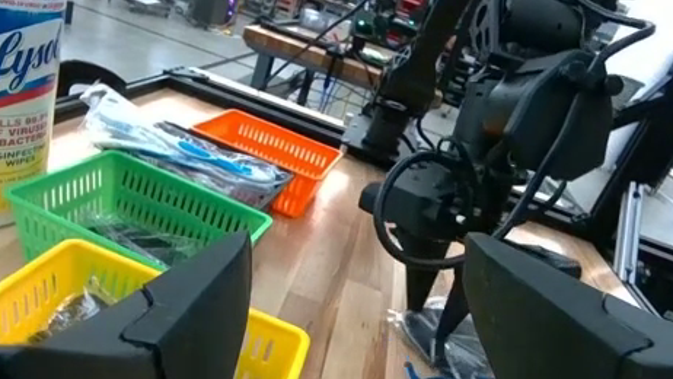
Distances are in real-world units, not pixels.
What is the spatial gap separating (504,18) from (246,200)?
0.843 ft

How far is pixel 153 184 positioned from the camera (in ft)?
1.277

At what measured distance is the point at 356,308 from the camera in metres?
0.407

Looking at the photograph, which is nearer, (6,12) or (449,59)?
(6,12)

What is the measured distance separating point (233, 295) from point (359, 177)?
0.633 m

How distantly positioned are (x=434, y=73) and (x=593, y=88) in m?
0.404

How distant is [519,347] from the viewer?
0.278 ft

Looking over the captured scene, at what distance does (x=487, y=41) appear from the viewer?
0.347m

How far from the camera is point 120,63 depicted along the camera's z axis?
260.1 cm

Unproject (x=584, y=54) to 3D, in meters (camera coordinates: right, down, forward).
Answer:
(0.149, -0.081, 0.286)

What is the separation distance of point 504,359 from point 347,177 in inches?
24.10

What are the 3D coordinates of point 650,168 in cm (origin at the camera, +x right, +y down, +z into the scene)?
(47.8, -3.2, 73.1)

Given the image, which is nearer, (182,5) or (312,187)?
(312,187)

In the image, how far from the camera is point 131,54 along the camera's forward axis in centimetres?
283.6

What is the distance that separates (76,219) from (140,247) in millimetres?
54

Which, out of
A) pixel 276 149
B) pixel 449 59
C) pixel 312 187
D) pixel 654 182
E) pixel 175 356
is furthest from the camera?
pixel 654 182

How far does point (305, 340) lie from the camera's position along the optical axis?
10.32 inches

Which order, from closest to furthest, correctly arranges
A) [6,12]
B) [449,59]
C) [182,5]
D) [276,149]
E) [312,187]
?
[6,12]
[312,187]
[276,149]
[449,59]
[182,5]

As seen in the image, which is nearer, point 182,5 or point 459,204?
point 459,204

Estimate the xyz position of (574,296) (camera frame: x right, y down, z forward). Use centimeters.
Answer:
(3.8, 1.7, 7.6)

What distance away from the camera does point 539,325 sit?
0.257ft

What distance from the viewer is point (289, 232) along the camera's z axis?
488 millimetres

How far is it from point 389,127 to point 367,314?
1.373 feet
